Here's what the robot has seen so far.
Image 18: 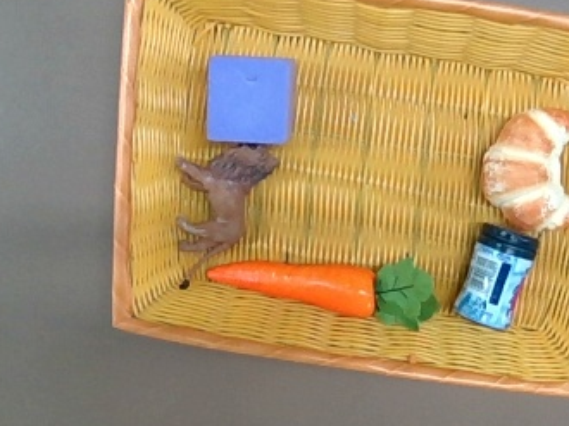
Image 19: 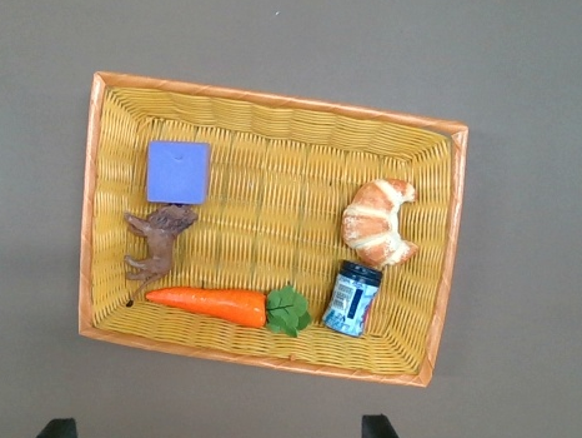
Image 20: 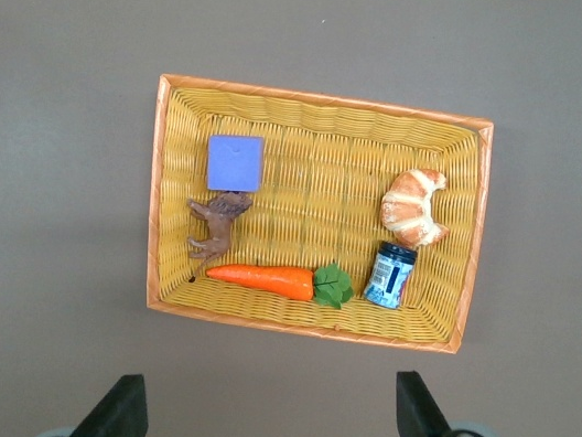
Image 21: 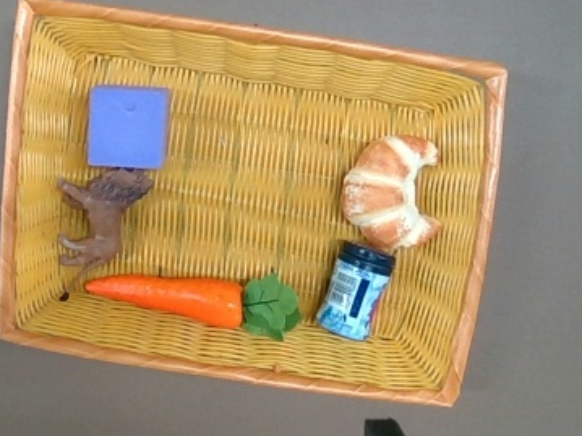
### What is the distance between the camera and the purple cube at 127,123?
0.485 m

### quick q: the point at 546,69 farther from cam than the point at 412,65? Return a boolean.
true

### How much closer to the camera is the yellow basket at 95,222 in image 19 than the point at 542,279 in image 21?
0.102 m

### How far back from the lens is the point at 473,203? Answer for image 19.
0.582 m

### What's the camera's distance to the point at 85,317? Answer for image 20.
0.592 m

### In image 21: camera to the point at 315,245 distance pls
0.572 m

